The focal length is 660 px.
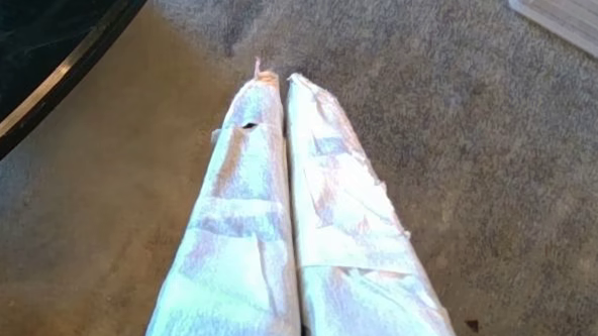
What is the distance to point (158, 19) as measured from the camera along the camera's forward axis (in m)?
0.769

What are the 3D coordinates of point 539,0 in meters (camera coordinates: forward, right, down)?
(0.848, 0.296, -0.210)

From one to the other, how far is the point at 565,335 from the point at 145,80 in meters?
0.527

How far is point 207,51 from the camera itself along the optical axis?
76.5 centimetres

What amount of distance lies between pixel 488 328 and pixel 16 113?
0.582m

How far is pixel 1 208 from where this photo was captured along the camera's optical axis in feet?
2.213

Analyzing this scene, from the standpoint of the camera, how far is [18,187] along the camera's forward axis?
68.4cm

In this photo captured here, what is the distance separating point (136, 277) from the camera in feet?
2.213

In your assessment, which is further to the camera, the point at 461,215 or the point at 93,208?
the point at 461,215

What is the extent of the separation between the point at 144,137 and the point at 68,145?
8.6 centimetres

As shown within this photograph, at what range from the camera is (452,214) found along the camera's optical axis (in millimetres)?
746

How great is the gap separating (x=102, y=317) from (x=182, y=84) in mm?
274

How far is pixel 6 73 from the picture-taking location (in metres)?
0.262

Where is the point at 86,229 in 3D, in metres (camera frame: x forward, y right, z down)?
(0.681, -0.229, 0.067)

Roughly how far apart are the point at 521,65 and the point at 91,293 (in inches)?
22.14

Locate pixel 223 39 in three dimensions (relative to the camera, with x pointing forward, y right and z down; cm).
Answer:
(77.2, -9.3, -15.3)

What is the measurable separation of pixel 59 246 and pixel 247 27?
336mm

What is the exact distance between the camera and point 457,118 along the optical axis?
0.782 m

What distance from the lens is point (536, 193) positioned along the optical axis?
767 mm
